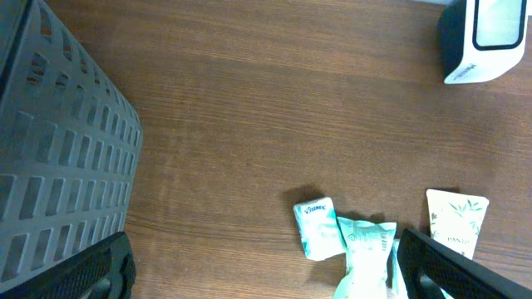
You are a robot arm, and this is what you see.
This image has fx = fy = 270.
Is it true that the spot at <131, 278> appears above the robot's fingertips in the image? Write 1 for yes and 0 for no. 0.
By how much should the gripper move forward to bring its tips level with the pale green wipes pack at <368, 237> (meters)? 0.197 m.
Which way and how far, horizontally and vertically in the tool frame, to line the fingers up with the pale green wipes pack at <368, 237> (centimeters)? 13.4 cm right / 18.6 cm down.
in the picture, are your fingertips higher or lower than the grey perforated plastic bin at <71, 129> Lower.
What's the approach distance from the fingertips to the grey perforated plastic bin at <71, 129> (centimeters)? 12.1 cm.
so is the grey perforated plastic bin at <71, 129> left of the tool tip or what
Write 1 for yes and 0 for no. 1
